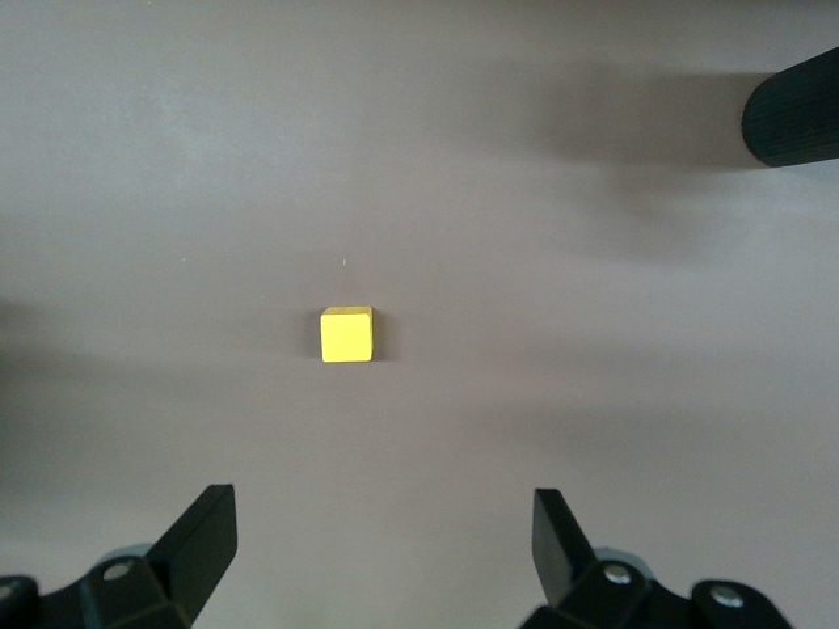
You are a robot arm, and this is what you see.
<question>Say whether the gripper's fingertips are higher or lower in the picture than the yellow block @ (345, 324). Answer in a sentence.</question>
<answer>In the picture, the gripper's fingertips appear lower than the yellow block @ (345, 324).</answer>
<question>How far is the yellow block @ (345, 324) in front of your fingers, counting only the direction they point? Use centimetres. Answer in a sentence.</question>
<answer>The forward offset of the yellow block @ (345, 324) from the gripper's fingertips along the gripper's pointing direction is 35.3 centimetres.</answer>
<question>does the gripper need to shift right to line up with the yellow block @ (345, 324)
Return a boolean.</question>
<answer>False</answer>
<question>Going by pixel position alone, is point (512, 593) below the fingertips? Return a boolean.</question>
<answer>True.</answer>
